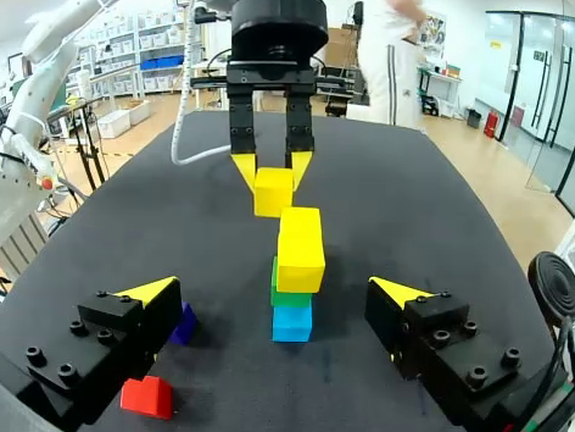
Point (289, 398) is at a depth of 16.3 cm.
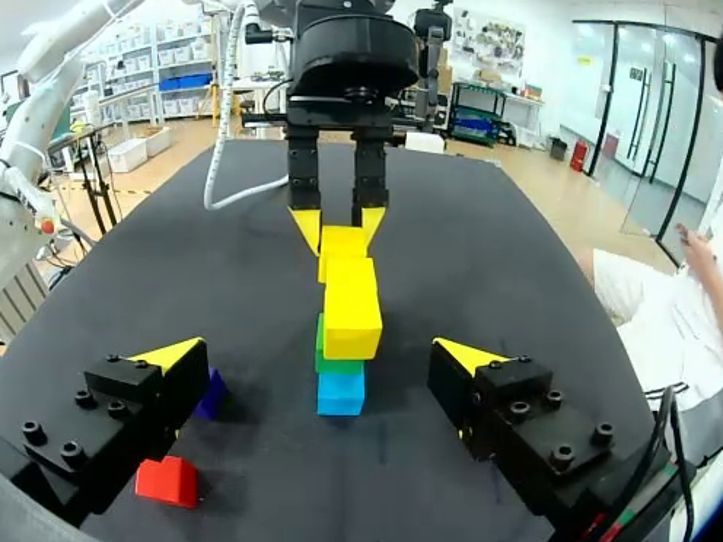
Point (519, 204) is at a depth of 50.5 cm.
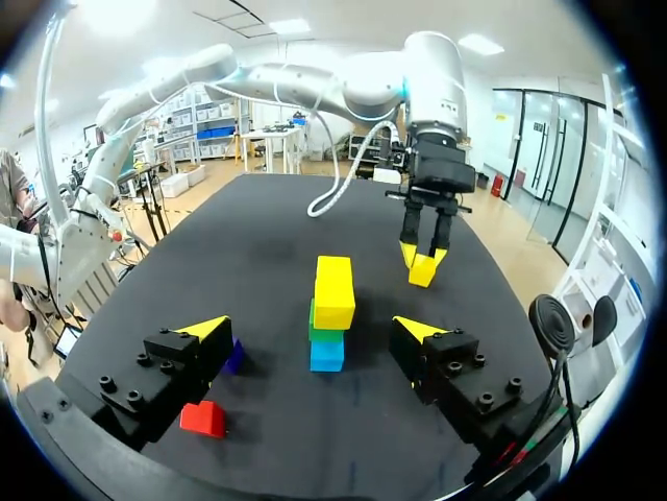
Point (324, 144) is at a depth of 384.7 cm.
